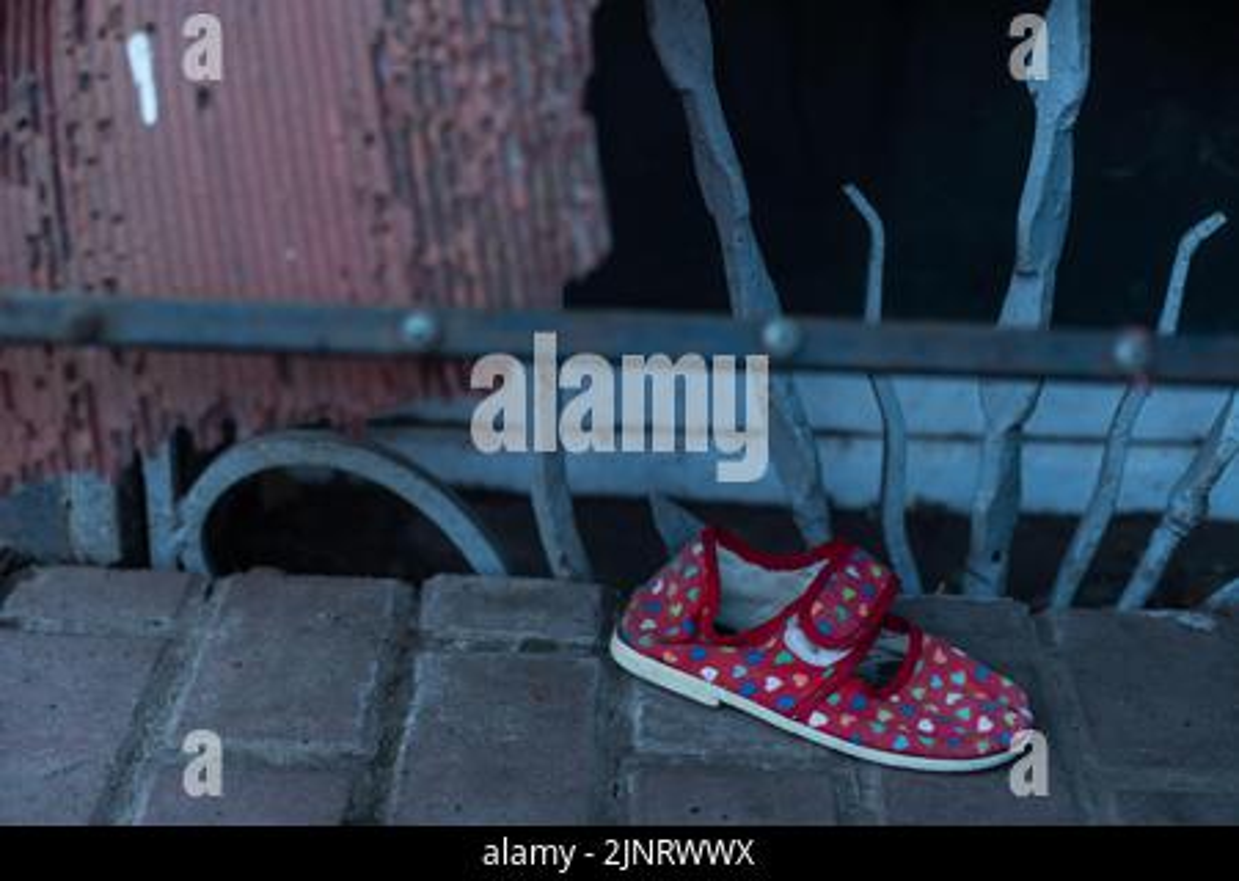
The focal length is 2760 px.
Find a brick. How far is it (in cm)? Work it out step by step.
Position in the image: (293, 662)
Edge pixels: (172, 744), (406, 587)
Apparent span = sqrt((406 - 172)**2 + (744 - 587)**2) = 282 px
Physical span ~ 11.1 cm
Depth = focal length * physical span / apparent span = 2760 * 11.1 / 282 = 108.6 cm
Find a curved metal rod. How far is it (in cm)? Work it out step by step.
Position in the image: (887, 414)
Edge pixels: (854, 185), (907, 593)
Apparent span = sqrt((907 - 854)**2 + (593 - 185)**2) = 411 px
Physical span ~ 16.7 cm
Depth = focal length * physical span / apparent span = 2760 * 16.7 / 411 = 112.1 cm
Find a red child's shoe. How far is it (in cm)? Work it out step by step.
Position in the image: (816, 656)
Edge pixels: (640, 590), (1025, 728)
Apparent span = sqrt((1025 - 640)**2 + (728 - 590)**2) = 409 px
Physical span ~ 15.7 cm
Depth = focal length * physical span / apparent span = 2760 * 15.7 / 409 = 105.9 cm
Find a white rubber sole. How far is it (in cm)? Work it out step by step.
Position in the image: (786, 722)
Edge pixels: (615, 662), (1014, 758)
Apparent span = sqrt((1014 - 615)**2 + (758 - 662)**2) = 410 px
Physical span ~ 15.9 cm
Depth = focal length * physical span / apparent span = 2760 * 15.9 / 410 = 107.0 cm
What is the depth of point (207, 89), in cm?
85.4
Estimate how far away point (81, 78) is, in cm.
86.1
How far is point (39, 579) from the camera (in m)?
1.132
